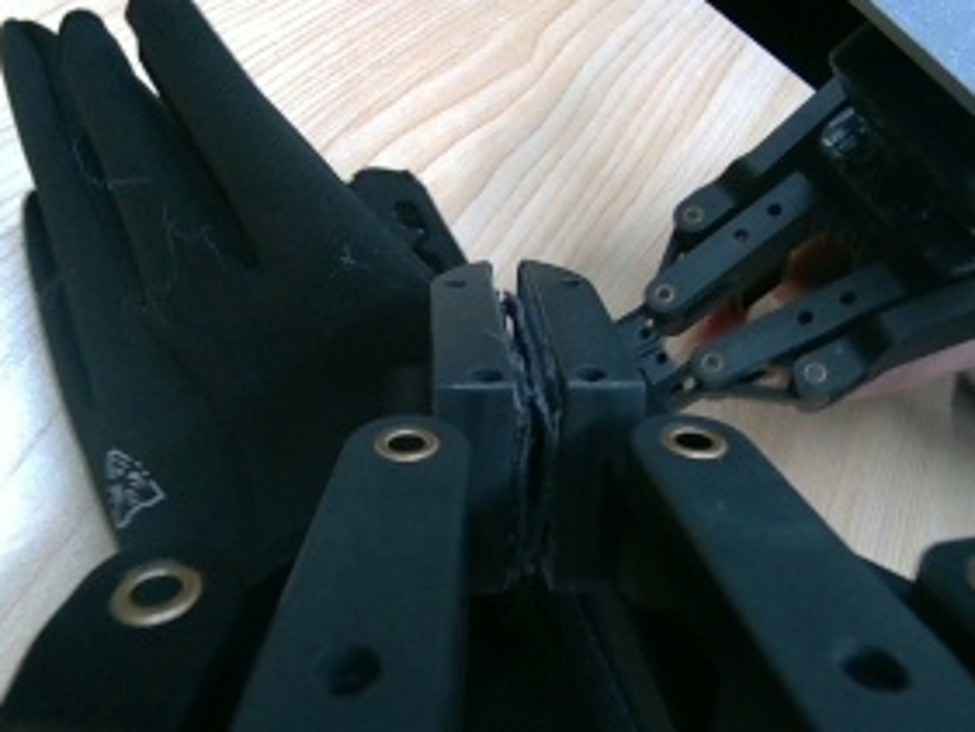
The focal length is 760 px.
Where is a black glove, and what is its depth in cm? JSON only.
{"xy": [230, 286], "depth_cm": 17.1}
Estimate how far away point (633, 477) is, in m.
0.076
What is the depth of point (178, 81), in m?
0.179
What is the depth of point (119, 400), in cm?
16.1
